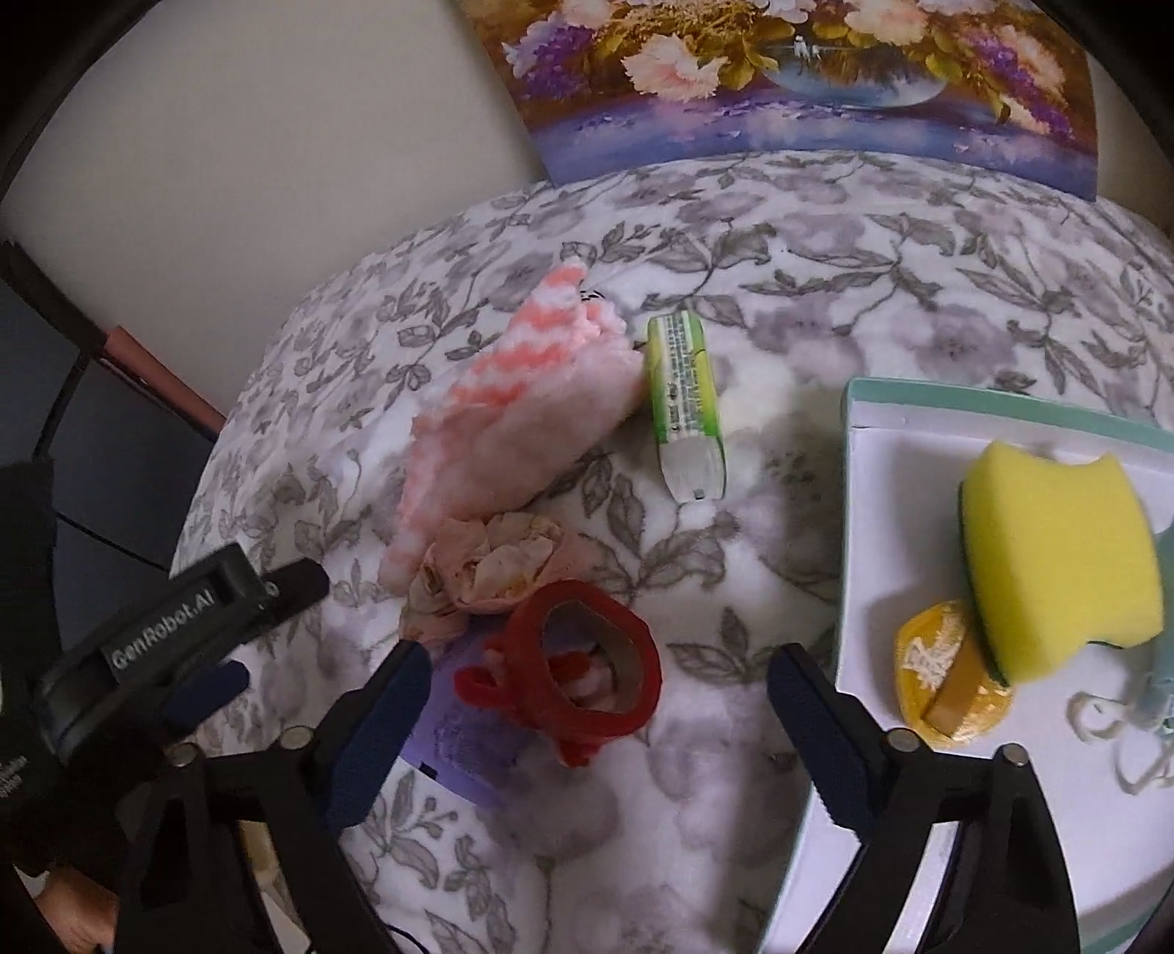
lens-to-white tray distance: 15 cm.
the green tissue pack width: 2 cm.
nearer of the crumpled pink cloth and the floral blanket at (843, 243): The crumpled pink cloth.
